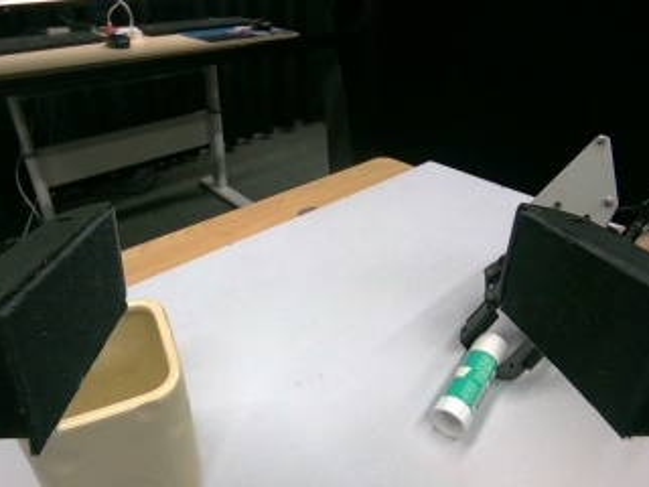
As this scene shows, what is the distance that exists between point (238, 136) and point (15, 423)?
2.611 meters

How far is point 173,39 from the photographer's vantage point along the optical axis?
4.329 feet

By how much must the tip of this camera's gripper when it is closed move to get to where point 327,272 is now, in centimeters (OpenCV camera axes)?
(0.3, 2.5, 36.1)

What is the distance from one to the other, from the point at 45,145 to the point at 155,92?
0.581 m

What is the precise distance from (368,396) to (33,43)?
1400 mm

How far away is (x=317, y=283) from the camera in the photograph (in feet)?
1.499

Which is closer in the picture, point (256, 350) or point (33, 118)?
point (256, 350)

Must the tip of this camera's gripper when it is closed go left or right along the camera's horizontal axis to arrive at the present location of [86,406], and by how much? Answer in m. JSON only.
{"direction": "left", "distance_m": 0.155}

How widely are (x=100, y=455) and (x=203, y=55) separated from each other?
1180 mm

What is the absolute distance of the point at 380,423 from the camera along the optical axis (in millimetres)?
321

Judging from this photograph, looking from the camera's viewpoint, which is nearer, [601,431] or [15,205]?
[601,431]

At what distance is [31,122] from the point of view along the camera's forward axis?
5.155ft

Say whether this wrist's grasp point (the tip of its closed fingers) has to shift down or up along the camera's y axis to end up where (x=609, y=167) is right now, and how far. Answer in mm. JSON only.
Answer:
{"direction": "up", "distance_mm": 59}

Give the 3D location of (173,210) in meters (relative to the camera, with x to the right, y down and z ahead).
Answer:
(-0.672, -0.149, 1.893)

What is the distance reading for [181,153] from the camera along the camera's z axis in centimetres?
229.2

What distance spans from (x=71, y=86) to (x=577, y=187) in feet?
3.450

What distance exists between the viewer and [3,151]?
145.3 centimetres

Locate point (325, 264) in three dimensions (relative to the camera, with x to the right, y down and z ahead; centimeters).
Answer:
(0.0, 2.3, 48.6)

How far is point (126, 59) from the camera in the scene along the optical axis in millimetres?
1051

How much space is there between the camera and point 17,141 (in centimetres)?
148.4

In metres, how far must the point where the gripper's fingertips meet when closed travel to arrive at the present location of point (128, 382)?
0.226

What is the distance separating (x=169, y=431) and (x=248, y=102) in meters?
2.486

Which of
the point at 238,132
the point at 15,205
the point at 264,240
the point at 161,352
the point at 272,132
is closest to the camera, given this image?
the point at 161,352

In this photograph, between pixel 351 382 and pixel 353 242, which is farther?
pixel 353 242

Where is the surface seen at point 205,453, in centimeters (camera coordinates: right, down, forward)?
(-8.1, 14.3, 29.1)

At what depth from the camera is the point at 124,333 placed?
0.261m

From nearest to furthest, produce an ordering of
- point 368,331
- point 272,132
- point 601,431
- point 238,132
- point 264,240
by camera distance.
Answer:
point 601,431, point 368,331, point 264,240, point 238,132, point 272,132
